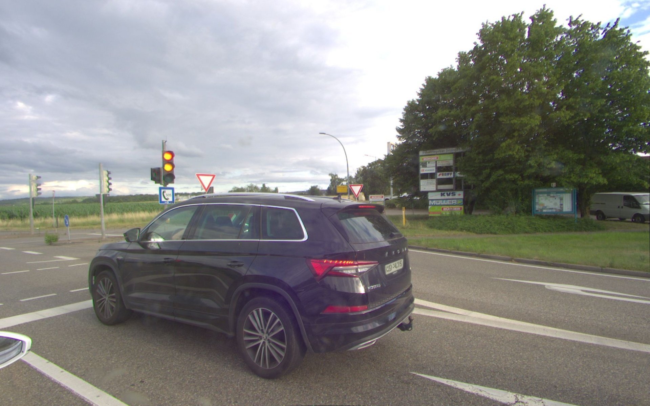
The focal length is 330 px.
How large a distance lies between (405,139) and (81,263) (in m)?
23.0

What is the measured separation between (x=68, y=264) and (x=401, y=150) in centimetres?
2305

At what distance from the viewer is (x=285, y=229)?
299 cm

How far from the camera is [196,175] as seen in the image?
13561mm

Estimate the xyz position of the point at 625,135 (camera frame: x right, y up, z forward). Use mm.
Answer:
(14856, 3515, 16445)

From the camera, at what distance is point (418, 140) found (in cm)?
2641

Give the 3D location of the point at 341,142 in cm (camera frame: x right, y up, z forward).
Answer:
(141, 569, 2974)

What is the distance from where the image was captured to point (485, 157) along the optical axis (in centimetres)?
2073

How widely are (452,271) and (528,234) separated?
1223 cm

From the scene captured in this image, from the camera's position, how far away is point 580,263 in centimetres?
863

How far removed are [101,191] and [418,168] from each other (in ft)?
71.9

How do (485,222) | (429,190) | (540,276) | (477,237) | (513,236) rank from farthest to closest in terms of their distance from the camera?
1. (429,190)
2. (485,222)
3. (477,237)
4. (513,236)
5. (540,276)

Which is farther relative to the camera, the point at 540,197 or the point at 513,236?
the point at 540,197

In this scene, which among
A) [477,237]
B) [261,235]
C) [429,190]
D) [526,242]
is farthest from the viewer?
[429,190]

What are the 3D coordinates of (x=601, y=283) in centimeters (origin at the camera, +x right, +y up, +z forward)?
(579, -148, 696)

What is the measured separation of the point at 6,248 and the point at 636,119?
29357 mm

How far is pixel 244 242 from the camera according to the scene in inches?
124

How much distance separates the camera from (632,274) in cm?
750

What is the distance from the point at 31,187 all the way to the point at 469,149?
96.2 feet

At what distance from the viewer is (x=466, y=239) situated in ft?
47.4

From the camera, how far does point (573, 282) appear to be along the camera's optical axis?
6.97 m

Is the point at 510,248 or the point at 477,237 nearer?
the point at 510,248

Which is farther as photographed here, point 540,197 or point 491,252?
point 540,197
